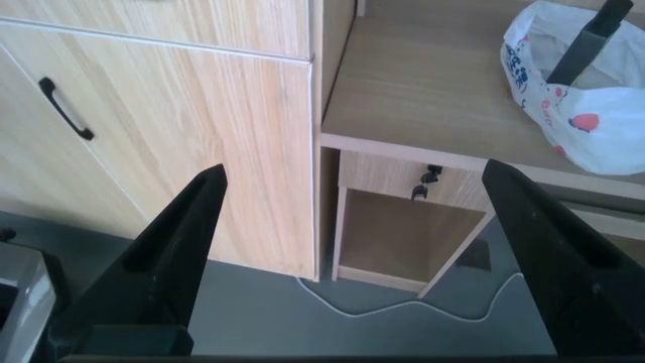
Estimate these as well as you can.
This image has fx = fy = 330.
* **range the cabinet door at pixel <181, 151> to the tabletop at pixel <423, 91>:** 42 centimeters.
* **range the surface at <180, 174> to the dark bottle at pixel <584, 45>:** 70 centimeters.
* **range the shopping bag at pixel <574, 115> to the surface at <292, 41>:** 36 centimeters.
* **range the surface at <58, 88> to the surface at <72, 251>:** 79 centimeters.
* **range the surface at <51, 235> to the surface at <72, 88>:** 85 centimeters.
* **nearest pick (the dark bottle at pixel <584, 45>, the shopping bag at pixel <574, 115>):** The shopping bag.
